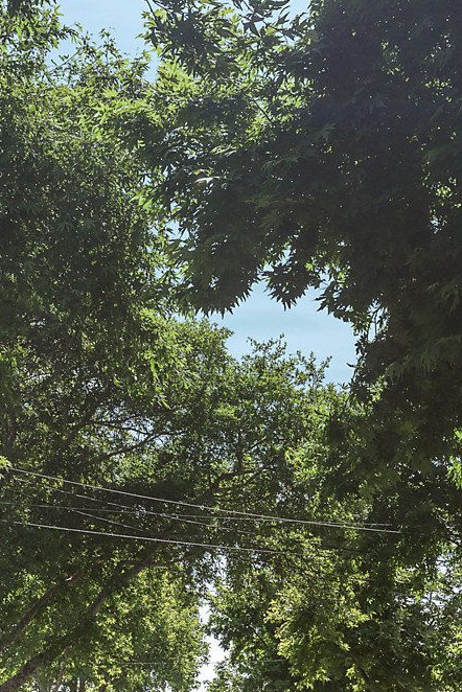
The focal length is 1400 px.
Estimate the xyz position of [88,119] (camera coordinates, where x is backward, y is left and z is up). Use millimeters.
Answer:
(-19117, 1942, 3073)

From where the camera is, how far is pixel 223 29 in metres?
12.4

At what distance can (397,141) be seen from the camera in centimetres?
1188

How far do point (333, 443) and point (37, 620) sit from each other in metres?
23.2

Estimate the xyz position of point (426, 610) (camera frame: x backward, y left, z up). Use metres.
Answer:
(-35.09, -4.93, -6.67)

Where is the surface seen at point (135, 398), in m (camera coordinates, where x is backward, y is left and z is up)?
(-32.79, 2.25, -1.24)

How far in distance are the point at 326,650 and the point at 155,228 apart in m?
23.1

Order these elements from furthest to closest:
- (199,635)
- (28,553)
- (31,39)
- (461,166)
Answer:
1. (199,635)
2. (28,553)
3. (31,39)
4. (461,166)

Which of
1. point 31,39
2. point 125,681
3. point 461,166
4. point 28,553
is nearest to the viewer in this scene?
point 461,166

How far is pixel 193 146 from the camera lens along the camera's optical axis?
1314 centimetres

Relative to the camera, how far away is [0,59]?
16.3 metres

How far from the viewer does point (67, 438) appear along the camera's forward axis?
33.0 m

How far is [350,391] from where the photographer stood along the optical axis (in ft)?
47.7

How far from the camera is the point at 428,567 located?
31.7 metres

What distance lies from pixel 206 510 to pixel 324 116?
74.7 feet

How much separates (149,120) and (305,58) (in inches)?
104

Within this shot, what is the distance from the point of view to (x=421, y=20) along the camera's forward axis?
35.5 feet

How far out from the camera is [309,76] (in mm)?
11794

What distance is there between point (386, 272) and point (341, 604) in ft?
78.2

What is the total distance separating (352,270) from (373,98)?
180 cm

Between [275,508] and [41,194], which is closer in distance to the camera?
[41,194]

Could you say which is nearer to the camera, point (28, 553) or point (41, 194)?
point (41, 194)

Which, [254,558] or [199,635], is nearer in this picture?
[254,558]
